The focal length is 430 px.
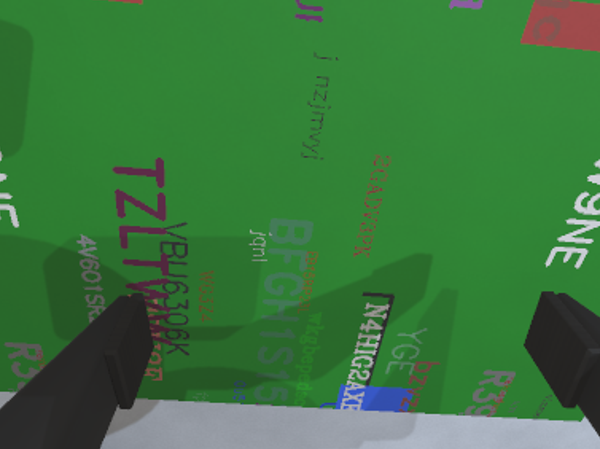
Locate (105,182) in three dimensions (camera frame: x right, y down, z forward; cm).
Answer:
(-4.5, -1.0, 9.6)

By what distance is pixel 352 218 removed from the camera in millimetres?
104

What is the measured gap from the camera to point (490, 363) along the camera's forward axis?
134 millimetres

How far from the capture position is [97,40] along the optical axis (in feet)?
0.259

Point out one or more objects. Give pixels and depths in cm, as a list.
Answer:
- book [304,140]: 9.2 cm

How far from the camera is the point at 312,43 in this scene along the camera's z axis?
81mm

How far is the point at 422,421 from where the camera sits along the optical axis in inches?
6.49

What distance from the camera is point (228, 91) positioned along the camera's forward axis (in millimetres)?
86

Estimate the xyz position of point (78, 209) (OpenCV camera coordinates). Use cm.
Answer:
(-5.3, -0.4, 9.9)

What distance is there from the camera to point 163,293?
114 millimetres

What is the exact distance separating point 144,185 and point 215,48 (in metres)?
0.036

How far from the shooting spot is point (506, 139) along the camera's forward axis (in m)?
0.094

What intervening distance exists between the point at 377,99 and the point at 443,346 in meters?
0.079
